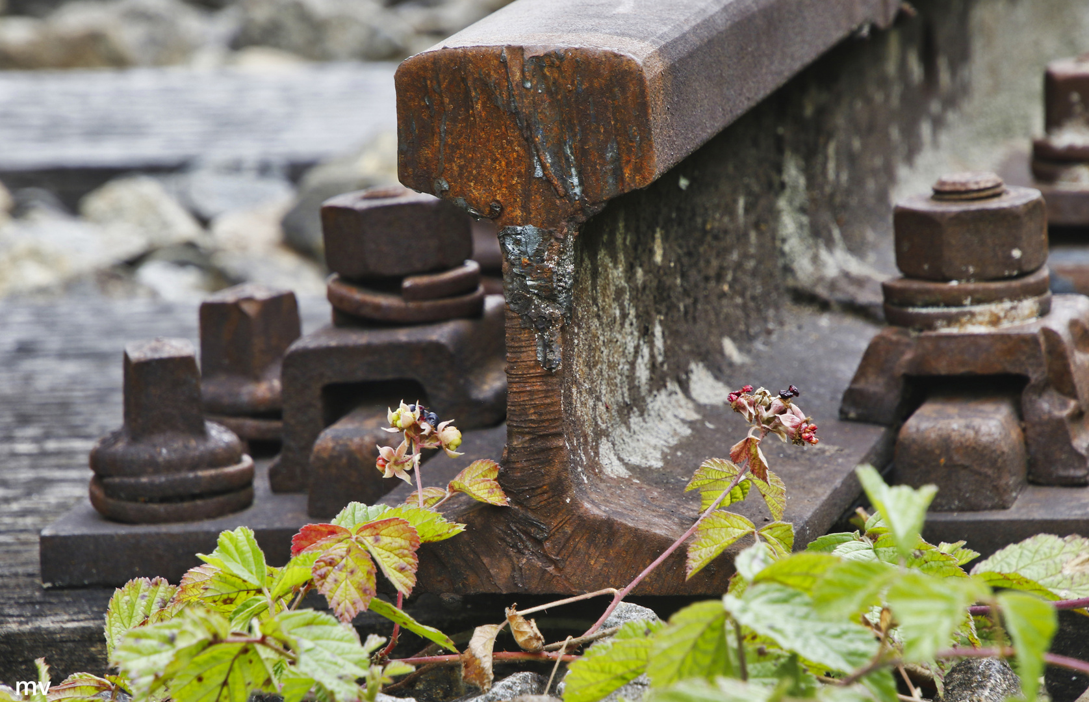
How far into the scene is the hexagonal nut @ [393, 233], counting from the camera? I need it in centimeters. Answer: 53.4 centimeters
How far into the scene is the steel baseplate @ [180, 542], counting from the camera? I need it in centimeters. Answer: 50.6 centimeters
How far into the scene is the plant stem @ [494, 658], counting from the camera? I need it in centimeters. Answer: 41.3 centimeters
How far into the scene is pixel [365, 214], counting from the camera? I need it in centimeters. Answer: 53.5 centimeters
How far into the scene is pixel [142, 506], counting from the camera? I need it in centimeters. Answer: 51.2 centimeters
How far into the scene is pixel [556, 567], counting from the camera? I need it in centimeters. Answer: 43.5 centimeters
